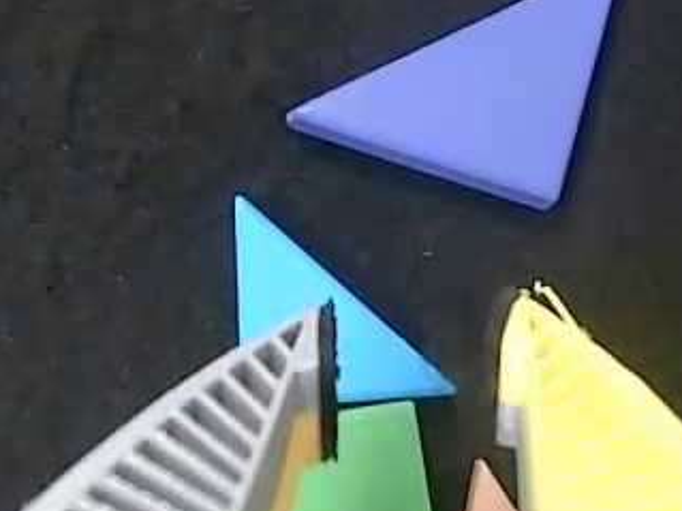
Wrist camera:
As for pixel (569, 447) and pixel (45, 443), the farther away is pixel (45, 443).
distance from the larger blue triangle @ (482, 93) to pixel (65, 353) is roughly 0.081 m
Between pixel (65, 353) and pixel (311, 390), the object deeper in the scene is pixel (65, 353).
